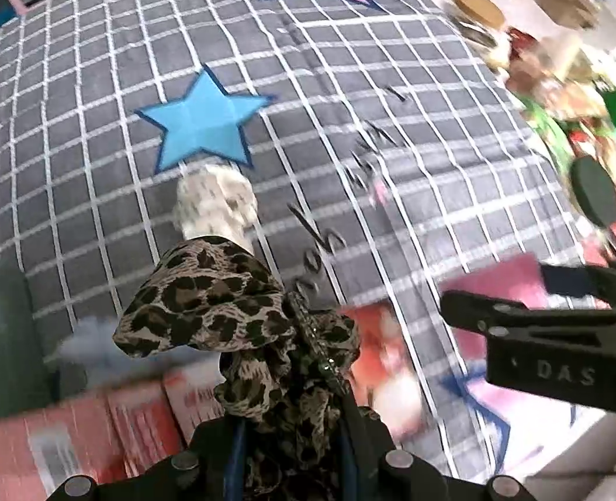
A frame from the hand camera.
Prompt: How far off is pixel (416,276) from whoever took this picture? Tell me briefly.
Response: 30.1 centimeters or so.

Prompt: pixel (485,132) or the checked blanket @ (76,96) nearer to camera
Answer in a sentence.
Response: It's the checked blanket @ (76,96).

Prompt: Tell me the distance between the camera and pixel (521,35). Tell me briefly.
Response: Looks like 72.4 centimeters.

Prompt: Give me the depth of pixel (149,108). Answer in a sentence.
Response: The camera is 30.6 centimeters from pixel (149,108).

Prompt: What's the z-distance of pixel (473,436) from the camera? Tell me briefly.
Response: 26.2 centimeters from the camera.

